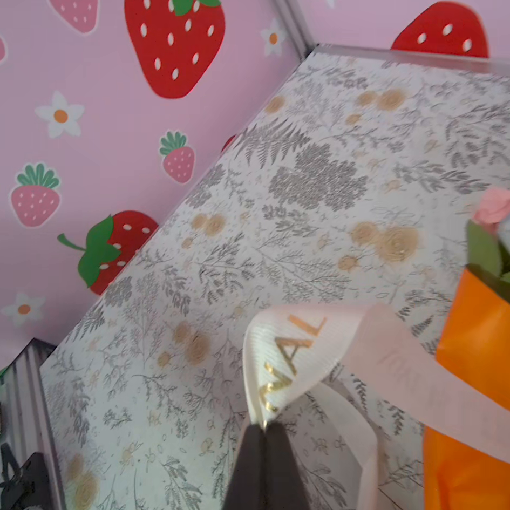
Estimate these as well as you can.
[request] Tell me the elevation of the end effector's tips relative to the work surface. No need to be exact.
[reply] 25 centimeters
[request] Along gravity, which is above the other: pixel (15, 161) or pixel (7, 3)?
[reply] pixel (7, 3)
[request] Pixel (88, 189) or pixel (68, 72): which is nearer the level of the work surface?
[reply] pixel (88, 189)
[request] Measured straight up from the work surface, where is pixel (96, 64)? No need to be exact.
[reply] 22 centimeters
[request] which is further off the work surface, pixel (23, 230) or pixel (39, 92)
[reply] pixel (39, 92)
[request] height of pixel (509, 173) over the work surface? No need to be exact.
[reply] 0 centimeters
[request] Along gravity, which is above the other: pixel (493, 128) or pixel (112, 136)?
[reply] pixel (112, 136)
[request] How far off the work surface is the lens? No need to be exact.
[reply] 34 centimeters
